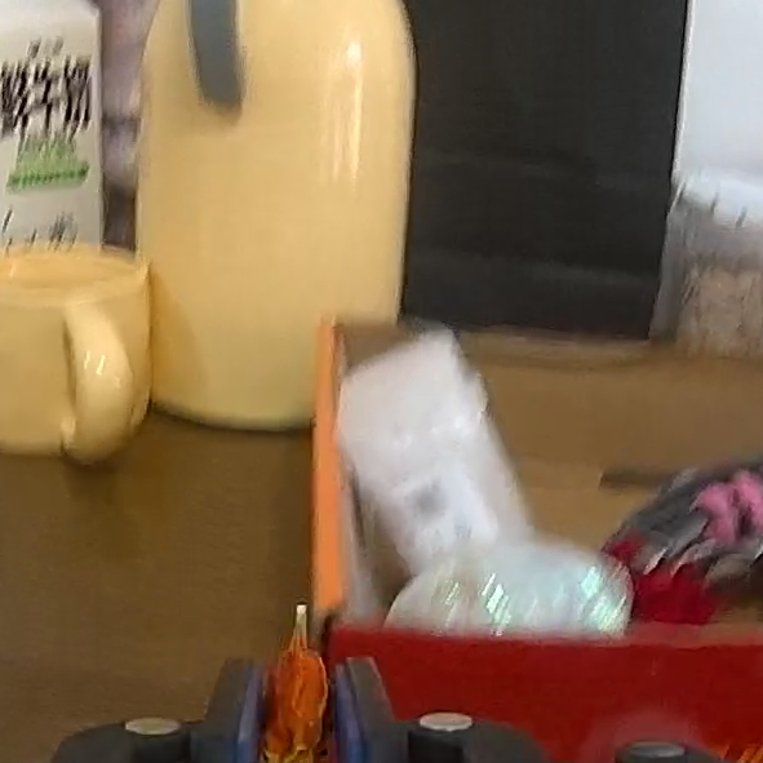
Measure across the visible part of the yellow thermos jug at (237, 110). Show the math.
Actual size ≈ 13.3 cm
Edge pixels: (143, 106), (412, 119)
Size in the image = sqrt((412 - 143)^2 + (119 - 106)^2) = 269 px
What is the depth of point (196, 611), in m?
0.337
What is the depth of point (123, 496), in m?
0.412
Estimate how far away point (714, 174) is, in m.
0.615
